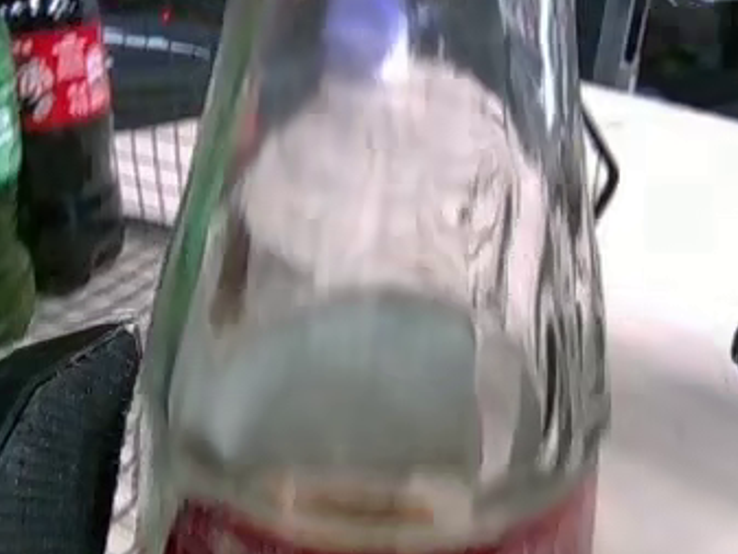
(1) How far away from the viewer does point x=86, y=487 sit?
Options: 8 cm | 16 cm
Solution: 8 cm
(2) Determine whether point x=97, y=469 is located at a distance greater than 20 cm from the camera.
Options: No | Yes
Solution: No
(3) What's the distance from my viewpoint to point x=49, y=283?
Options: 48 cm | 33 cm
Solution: 33 cm
